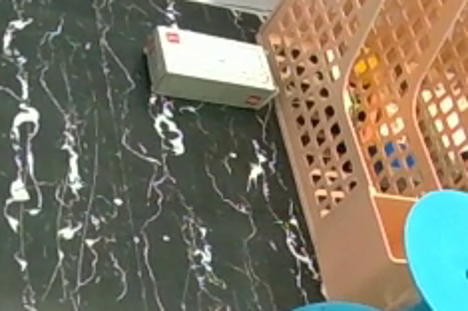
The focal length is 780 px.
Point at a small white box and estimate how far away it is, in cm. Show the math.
Location: (204, 68)
Edge pixels: (148, 56), (273, 81)
Apparent size = sqrt((273 - 148)**2 + (81 - 56)**2) = 127 px
Physical size ~ 11.9 cm
Depth = focal length * physical size / apparent size = 780 * 11.9 / 127 = 73.1 cm
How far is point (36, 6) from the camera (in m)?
0.696
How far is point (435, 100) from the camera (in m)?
0.808
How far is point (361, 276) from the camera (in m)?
0.647
